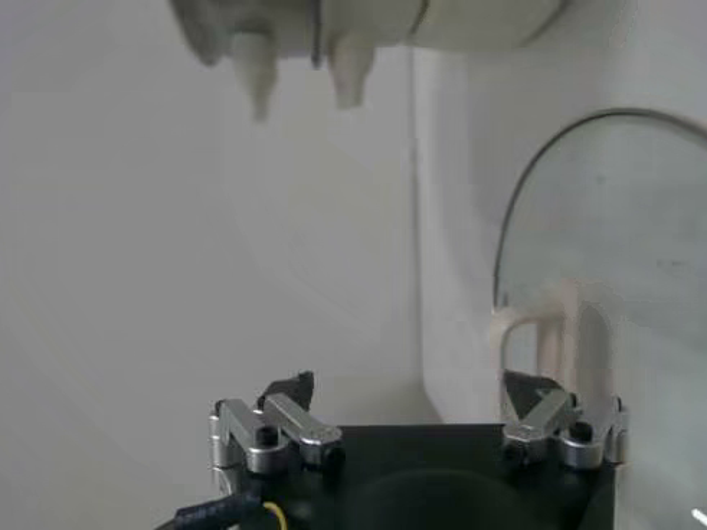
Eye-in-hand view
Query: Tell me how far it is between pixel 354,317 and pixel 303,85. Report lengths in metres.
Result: 0.322 metres
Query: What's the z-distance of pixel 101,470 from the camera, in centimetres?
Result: 68.2 centimetres
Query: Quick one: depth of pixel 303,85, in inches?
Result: 24.5 inches
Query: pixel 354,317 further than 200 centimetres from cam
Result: no
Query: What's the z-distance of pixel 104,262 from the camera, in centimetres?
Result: 63.2 centimetres
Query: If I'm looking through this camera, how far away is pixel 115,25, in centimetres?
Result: 58.3 centimetres
